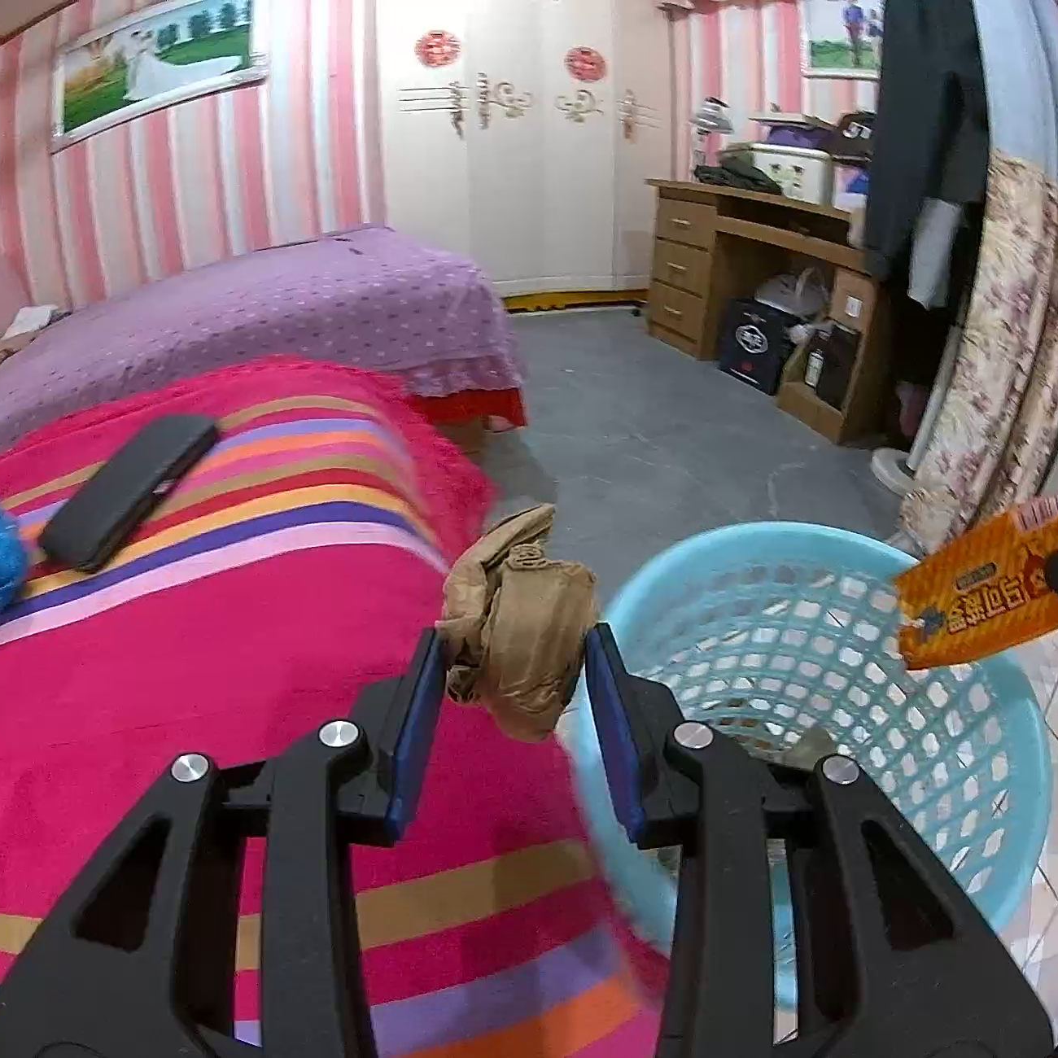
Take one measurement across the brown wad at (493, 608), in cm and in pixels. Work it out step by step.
Real size ≈ 3.5 cm
Opposite edges: (443, 591), (584, 639)
Apparent size = √((584 − 443)² + (639 − 591)²) = 149 px
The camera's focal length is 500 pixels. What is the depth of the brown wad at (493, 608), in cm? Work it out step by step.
Distance from the camera = focal length × real size / apparent size = 500 × 3.5 / 149 = 11.7 cm
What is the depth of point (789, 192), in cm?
144.5
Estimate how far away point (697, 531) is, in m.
1.05
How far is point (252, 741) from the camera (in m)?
0.15
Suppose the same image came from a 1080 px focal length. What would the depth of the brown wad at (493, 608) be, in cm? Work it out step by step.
Distance from the camera = focal length × real size / apparent size = 1080 × 3.5 / 149 = 25.4 cm
